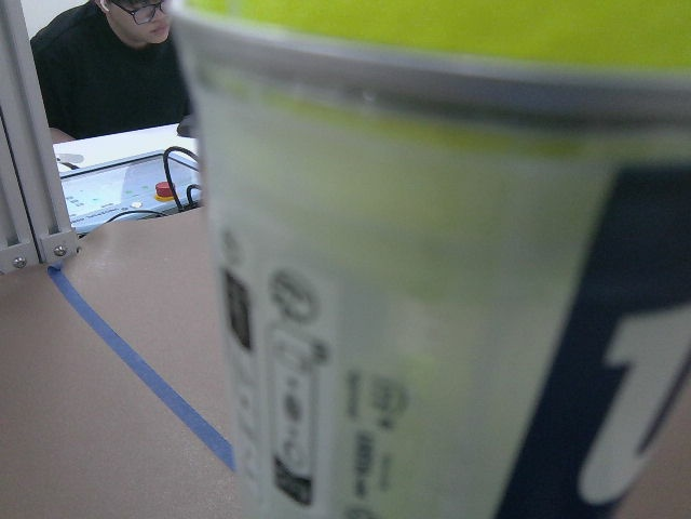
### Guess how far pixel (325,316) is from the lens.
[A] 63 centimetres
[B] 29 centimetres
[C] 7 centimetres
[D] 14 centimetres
D

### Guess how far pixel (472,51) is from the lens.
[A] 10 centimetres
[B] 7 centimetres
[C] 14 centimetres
C

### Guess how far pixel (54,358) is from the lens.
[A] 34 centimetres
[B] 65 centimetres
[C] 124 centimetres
A

